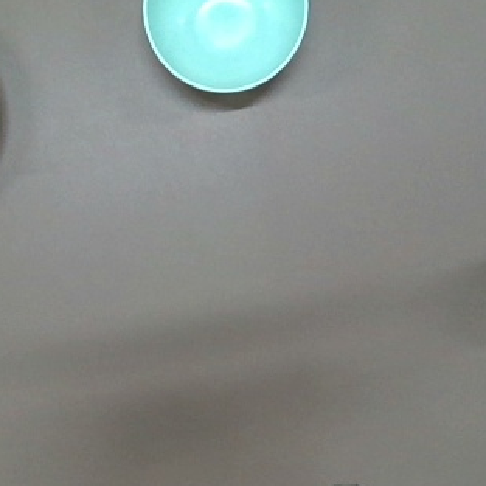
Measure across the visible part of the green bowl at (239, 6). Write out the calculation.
True span ≈ 13.8 cm
Edges: (143, 6), (308, 6)
Span in pixels = 308 - 143 = 165 px
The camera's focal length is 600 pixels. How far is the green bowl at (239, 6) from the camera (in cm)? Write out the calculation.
Distance from the camera = focal length * true span / span in pixels = 600 * 13.8 / 165 = 50.2 cm
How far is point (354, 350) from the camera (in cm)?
58.0
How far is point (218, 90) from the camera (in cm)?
50.8
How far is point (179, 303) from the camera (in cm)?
57.6
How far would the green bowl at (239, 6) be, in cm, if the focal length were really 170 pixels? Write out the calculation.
Distance from the camera = focal length * true span / span in pixels = 170 * 13.8 / 165 = 14.2 cm
